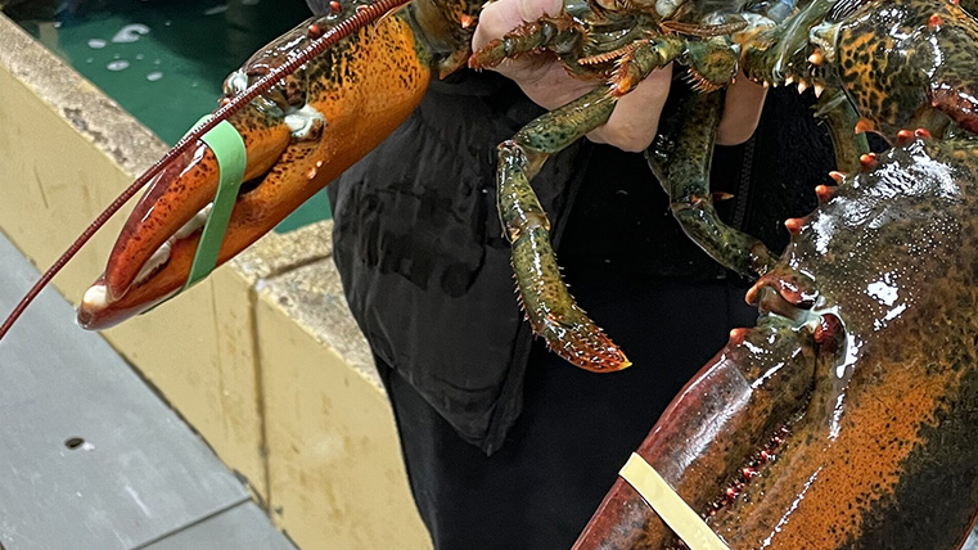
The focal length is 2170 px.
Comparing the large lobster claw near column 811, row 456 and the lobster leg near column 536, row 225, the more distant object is the lobster leg.
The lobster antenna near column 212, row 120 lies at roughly 93 centimetres from the camera.
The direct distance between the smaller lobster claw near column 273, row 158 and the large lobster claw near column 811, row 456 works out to 29 centimetres.
